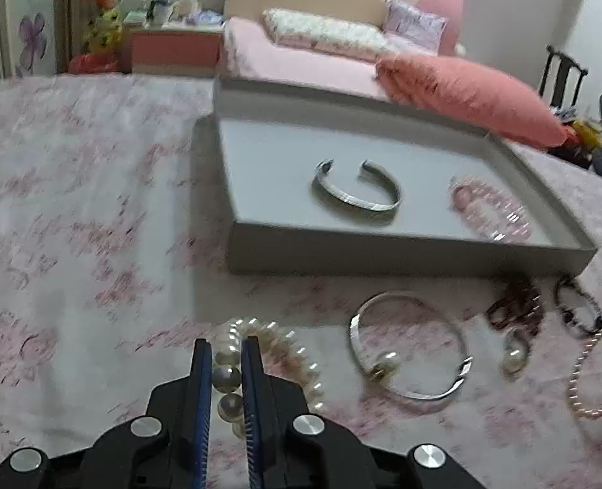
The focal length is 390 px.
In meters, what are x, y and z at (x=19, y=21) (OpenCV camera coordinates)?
(-1.079, -0.931, 1.084)

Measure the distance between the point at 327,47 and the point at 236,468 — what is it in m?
1.891

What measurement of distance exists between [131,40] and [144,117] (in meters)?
1.734

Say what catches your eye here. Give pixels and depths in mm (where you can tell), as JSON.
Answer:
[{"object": "pink bead bracelet", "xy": [488, 211]}, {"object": "white pearl bracelet", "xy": [294, 352]}, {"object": "grey tray", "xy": [406, 256], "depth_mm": 219}, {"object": "silver cuff", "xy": [356, 190], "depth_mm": 293}]

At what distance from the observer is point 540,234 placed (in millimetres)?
333

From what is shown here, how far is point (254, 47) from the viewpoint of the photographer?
156.2 cm

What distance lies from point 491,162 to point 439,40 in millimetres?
2170

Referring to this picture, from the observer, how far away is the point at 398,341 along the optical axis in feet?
0.651

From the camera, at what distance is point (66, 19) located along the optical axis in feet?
5.177

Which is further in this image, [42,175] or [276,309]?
[42,175]

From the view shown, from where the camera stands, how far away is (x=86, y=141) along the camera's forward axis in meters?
0.264

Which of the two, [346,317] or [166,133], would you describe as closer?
[346,317]

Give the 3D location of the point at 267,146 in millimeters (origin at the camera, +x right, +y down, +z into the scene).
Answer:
(-26, -80, 312)

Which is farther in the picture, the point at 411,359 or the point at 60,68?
the point at 60,68

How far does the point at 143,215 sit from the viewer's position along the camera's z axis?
0.218 metres

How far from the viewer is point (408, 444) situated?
155mm

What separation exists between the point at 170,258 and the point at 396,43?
214.4 cm

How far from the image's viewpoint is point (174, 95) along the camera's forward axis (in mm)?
354
